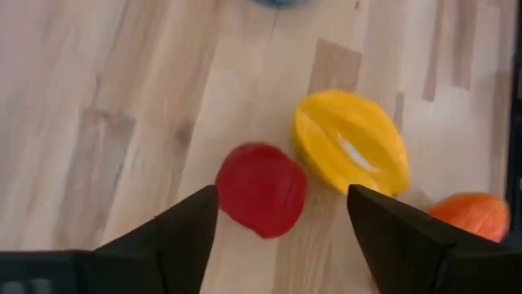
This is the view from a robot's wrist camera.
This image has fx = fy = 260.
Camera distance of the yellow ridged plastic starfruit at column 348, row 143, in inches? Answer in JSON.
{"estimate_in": 7}
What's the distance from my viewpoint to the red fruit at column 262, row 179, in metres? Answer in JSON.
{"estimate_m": 0.16}
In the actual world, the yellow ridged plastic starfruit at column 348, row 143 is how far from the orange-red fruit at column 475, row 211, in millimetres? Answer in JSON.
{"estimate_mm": 120}
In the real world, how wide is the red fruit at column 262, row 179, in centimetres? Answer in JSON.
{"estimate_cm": 6}
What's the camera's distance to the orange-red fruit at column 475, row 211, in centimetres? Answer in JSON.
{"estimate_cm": 20}
